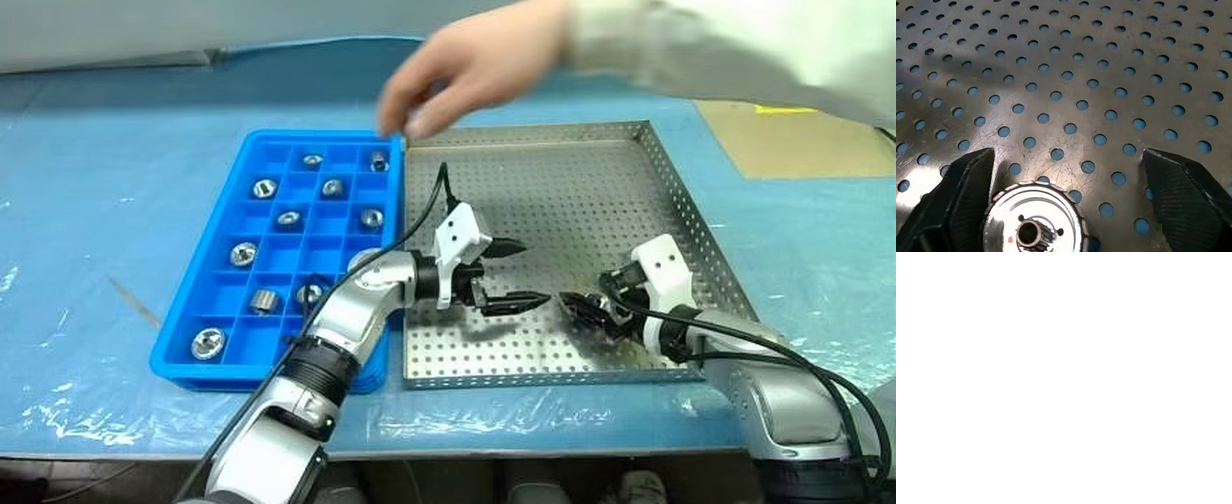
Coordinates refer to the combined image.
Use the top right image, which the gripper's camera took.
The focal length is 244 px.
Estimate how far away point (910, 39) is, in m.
0.162
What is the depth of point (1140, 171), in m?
0.106
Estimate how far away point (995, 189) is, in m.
0.110
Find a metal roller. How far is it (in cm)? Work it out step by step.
Position in the image: (1034, 234)
Endpoints: (981, 232), (1086, 232)
Apparent span = 1086 - 981 = 105 px
Real span: about 3.4 cm
Depth = focal length * real span / apparent span = 244 * 3.4 / 105 = 7.9 cm
